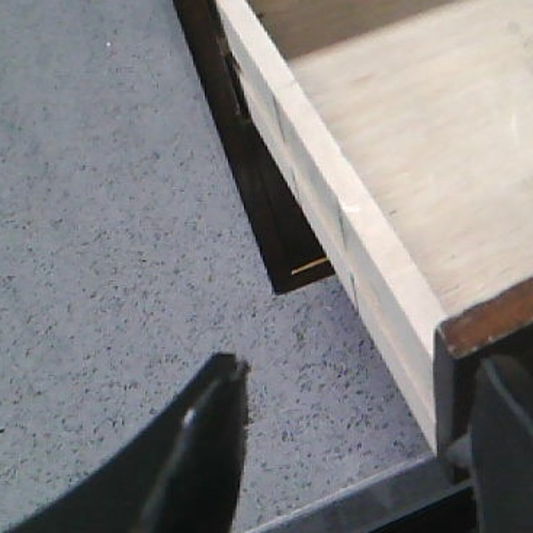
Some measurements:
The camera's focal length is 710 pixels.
In the frame, is the drawer at (514, 89) left or right of the gripper jaws?
(A) right (B) left
Answer:
(A)
Is it true that advancing the gripper 0.08 m would make its fingertips undershoot the drawer at (514, 89)?
(A) Yes (B) No
Answer:
(A)
